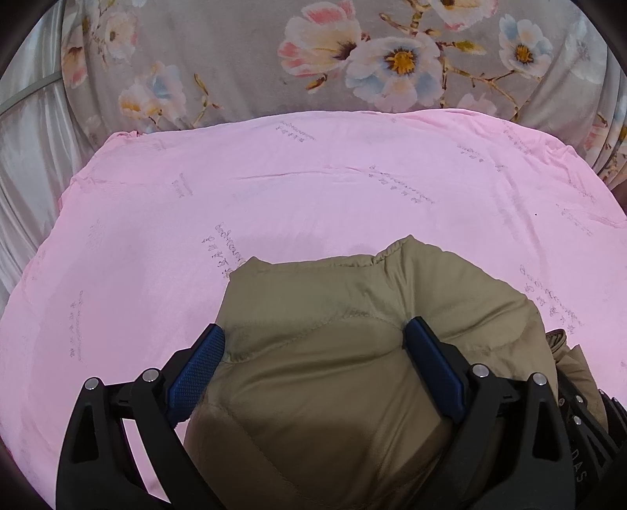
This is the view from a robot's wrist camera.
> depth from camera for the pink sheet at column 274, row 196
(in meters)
The depth is 0.297m.
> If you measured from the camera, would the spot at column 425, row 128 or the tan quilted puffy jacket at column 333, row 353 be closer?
The tan quilted puffy jacket at column 333, row 353, by the look of it.
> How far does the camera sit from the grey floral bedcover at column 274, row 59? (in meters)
The depth is 0.381m.
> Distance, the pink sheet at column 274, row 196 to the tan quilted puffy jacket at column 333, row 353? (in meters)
Around 0.238m, point to point.
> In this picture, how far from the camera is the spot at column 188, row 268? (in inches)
8.9in from the camera.
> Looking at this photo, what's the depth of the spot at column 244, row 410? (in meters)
Its depth is about 0.086m.
